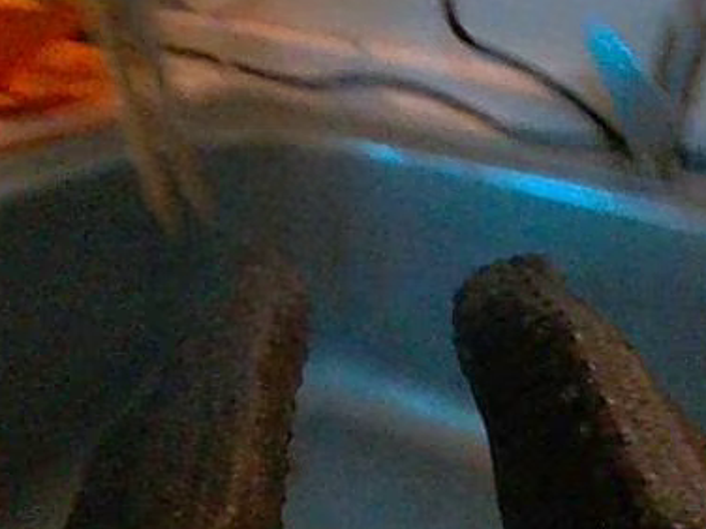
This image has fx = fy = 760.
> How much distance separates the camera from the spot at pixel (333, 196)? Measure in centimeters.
43.5
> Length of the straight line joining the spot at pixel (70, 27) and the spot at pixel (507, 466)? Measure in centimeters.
36.9
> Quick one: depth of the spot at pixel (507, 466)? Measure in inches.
3.3
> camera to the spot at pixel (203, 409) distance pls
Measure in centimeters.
6.8
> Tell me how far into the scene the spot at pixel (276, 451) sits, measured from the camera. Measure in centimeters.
6.9
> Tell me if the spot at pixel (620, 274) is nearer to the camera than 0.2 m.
No.
